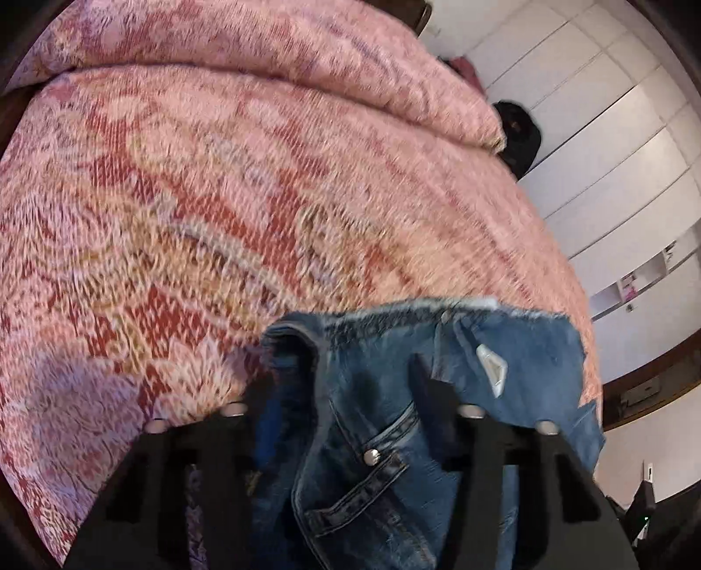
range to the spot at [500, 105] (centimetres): 167.6
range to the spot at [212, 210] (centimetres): 11.6
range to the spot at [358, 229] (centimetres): 17.8
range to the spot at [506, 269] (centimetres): 33.9
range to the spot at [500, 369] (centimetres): 19.7
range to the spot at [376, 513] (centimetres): 8.5
